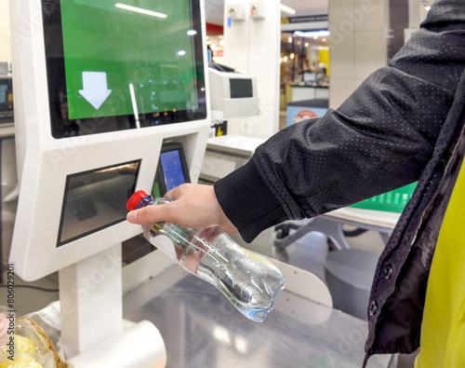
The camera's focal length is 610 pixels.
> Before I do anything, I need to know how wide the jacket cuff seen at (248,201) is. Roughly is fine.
8 cm
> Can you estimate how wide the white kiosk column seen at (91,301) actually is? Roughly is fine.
10 cm
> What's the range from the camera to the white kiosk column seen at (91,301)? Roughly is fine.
94 cm
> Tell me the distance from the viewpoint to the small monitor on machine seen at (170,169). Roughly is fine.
100 cm
